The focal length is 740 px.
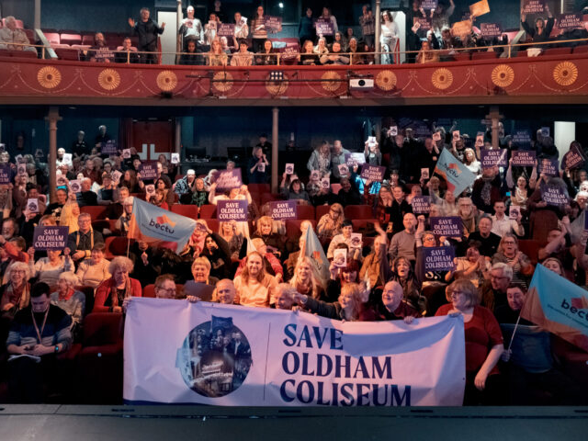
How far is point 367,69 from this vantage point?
57.4 feet

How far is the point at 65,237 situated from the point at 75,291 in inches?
76.3

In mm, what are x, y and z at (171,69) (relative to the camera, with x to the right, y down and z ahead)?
(-2885, -3555, 17503)

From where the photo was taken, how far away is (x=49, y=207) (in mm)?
12220

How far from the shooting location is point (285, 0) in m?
24.3

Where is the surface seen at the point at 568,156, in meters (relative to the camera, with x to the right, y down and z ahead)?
(5.07, -1.18, 13.72)

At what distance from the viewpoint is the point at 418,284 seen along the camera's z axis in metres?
8.93

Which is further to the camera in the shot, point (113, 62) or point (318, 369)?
point (113, 62)

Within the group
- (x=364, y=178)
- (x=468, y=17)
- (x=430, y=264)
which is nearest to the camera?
(x=430, y=264)

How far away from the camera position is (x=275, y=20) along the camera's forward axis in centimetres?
1933

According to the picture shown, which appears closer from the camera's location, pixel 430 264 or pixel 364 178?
pixel 430 264

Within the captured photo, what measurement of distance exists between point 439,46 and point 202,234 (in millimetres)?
11877

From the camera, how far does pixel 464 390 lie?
6066 mm

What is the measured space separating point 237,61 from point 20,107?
5205 millimetres

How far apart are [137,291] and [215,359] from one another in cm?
192

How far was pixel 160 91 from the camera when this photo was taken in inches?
690

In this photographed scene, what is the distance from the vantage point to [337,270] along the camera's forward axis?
342 inches

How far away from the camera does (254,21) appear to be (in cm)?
2049

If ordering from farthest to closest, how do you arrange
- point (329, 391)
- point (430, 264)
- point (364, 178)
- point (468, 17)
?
point (468, 17) → point (364, 178) → point (430, 264) → point (329, 391)

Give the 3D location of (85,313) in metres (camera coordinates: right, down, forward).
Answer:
(-2.17, 0.97, 7.78)

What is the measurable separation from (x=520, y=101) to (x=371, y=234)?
6565 mm

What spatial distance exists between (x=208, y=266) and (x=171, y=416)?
3.34 metres

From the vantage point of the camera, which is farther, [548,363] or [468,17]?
[468,17]
